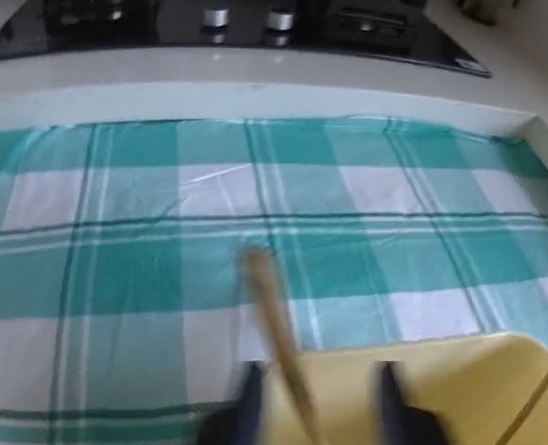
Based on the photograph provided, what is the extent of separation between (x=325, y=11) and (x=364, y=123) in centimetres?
25.7

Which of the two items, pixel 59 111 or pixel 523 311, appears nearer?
pixel 523 311

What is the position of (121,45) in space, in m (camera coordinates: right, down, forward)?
(-0.195, -0.224, 0.514)

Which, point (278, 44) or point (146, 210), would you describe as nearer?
point (146, 210)

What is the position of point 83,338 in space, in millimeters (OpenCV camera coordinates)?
(-141, 82, 301)

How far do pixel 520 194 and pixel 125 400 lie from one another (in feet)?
1.637

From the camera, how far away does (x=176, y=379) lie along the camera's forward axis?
0.291m

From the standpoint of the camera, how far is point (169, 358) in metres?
0.301

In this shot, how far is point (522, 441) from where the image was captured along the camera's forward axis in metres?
0.195

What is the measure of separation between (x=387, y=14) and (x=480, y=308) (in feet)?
1.732

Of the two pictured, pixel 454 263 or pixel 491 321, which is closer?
pixel 491 321

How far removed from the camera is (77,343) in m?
0.298

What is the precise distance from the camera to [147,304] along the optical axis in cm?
32.9

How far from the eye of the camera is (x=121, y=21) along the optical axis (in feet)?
1.876

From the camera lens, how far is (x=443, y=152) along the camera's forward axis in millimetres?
537

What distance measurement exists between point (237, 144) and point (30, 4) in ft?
1.630

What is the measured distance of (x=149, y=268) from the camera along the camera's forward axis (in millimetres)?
353

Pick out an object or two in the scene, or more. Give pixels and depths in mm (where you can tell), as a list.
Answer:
- pale yellow container (473, 361): 205 mm
- wooden chopstick (295, 376)
- black hob (219, 20): 554 mm
